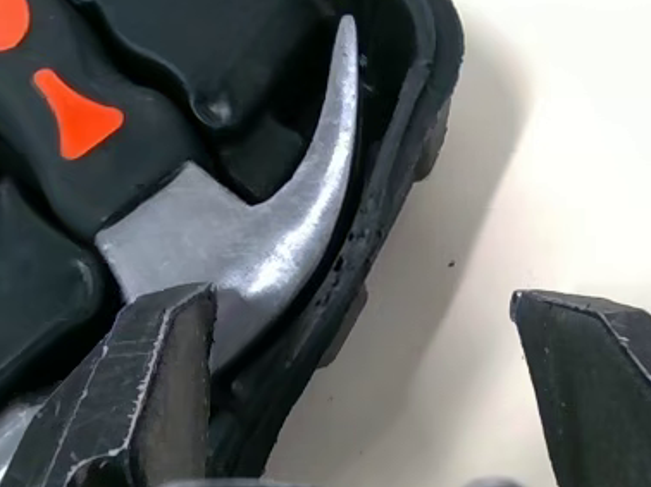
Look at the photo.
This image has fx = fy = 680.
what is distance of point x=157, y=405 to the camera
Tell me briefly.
Depth: 7.0 cm.
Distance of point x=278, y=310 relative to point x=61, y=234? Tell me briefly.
Around 4.2 cm, point to point.
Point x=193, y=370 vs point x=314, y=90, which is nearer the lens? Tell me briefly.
Point x=193, y=370.
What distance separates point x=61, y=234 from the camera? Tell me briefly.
11.8 cm or so.
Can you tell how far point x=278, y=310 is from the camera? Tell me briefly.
10.8 cm from the camera.
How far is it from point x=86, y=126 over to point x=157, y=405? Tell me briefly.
Roughly 7.3 cm.
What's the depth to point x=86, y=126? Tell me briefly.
Roughly 12.6 cm from the viewpoint.
